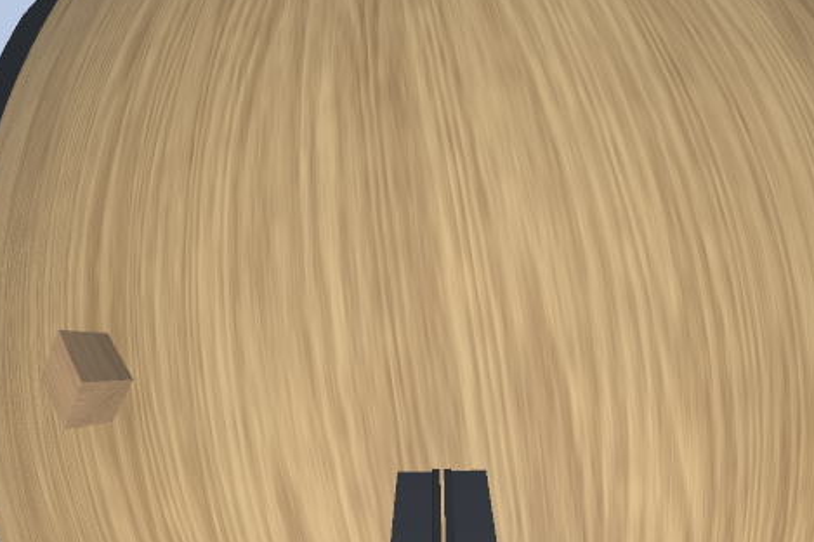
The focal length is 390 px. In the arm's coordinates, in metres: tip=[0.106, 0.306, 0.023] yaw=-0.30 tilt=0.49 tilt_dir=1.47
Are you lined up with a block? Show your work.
Block: pixel (85, 377)
Spot straight below the gripper: (449, 458)
Error right in the image ≈ -0.138 m
Error up in the image ≈ 0.022 m
Image right, in the arm's axes = (cos(yaw), sin(yaw)) = (cos(-0.30), sin(-0.30)) = (0.955, -0.296)
Image up, in the arm's axes = (-sin(yaw), cos(yaw)) = (0.296, 0.955)
Move = error right × image right + error up × image up = -0.138 × (0.955, -0.296) + 0.022 × (0.296, 0.955) = (-0.125, 0.062) m
New position = tip + move = (0.106, 0.306) + (-0.125, 0.062) = (-0.019, 0.368) m
Distance to move = √((-0.125)² + 0.062²) = 0.140 m
Lined up (within 0.02 m)? 0.140 ≥ 0.02, so no
